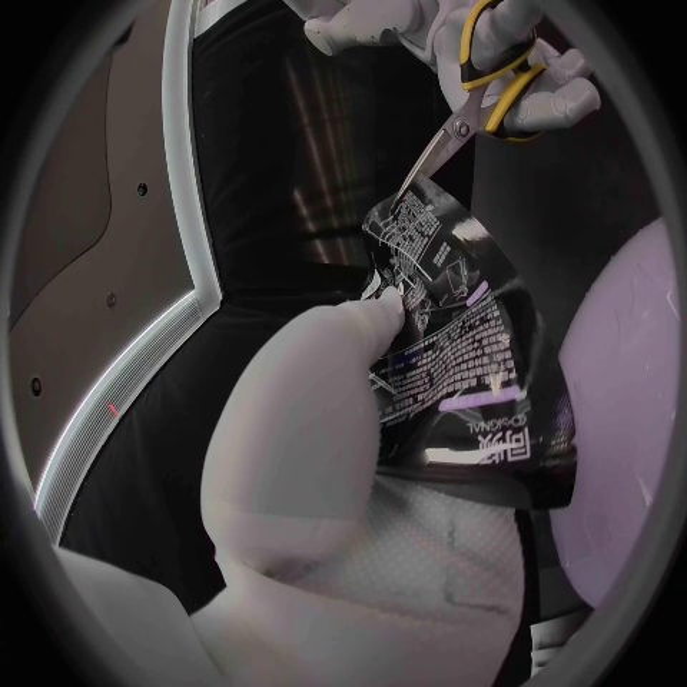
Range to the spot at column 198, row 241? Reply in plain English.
110.7 centimetres.

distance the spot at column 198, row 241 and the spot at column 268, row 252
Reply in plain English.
About 55.9 centimetres, straight-line.

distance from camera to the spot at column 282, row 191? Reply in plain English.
101.1 centimetres.

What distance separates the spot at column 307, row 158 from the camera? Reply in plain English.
Approximately 90.2 centimetres.

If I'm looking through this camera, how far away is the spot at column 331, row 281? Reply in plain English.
I'd estimate 128.6 centimetres.

